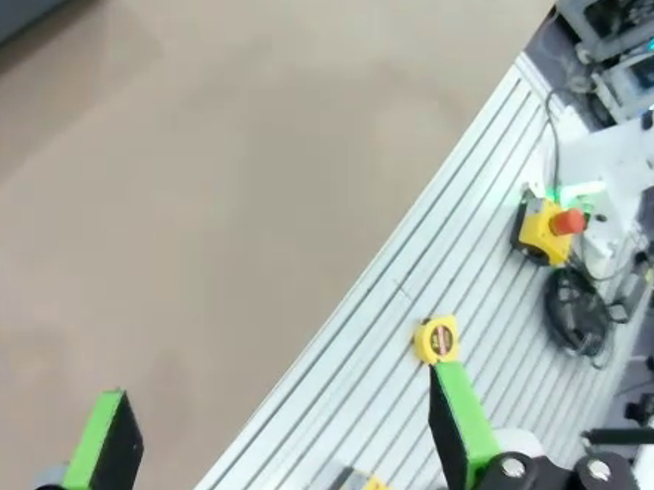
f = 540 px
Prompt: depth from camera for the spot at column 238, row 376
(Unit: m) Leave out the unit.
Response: 0.420

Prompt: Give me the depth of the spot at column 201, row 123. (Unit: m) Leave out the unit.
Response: 0.440

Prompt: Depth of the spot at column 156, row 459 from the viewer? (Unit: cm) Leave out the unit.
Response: 37.6

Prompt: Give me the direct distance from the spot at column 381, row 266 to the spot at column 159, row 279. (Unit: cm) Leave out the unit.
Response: 33.5

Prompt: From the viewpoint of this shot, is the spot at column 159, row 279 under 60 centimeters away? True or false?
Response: True

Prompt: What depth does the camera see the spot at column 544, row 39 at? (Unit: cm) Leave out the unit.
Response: 220.4

